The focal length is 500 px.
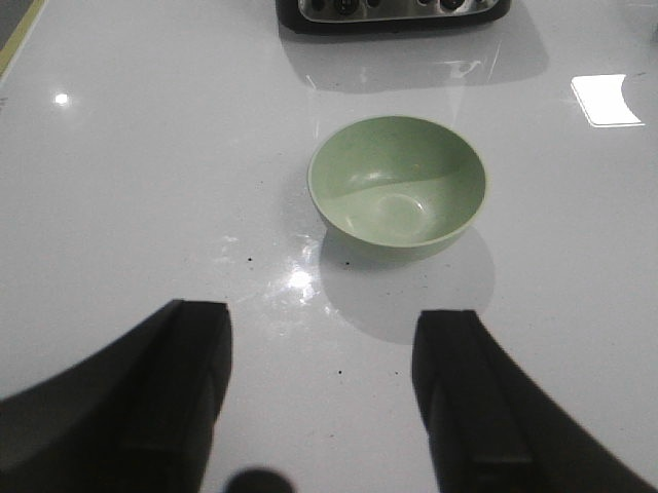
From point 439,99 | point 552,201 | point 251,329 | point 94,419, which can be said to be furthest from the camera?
point 439,99

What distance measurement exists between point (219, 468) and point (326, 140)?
0.813 ft

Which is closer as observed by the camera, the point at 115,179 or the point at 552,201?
the point at 552,201

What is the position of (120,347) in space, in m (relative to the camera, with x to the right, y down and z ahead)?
(-0.037, 0.022, 0.091)

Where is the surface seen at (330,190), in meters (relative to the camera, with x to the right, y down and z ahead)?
(0.001, -0.028, 0.421)

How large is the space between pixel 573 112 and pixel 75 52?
54.9 cm

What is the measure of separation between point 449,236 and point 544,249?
0.109 metres

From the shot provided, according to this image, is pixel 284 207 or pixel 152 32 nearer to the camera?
pixel 284 207

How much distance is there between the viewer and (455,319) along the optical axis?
0.107m

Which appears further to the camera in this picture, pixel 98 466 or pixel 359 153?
pixel 359 153

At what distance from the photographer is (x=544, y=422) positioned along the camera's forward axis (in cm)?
7.9

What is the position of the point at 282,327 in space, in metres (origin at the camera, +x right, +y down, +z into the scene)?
(-0.035, 0.076, 0.369)

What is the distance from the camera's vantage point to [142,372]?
0.088 meters

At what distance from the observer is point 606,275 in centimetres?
38.4

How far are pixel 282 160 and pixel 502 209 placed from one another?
201 mm

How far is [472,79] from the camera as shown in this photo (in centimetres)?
53.5

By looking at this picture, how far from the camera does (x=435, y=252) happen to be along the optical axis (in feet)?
1.178

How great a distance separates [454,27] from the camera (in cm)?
57.4

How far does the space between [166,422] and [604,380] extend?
1.104ft

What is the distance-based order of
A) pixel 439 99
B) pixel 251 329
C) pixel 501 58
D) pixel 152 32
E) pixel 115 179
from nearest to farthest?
pixel 251 329 → pixel 115 179 → pixel 439 99 → pixel 501 58 → pixel 152 32

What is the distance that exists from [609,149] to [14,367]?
0.517 meters

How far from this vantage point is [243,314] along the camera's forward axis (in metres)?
0.375

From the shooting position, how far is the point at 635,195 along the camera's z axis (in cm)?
43.0
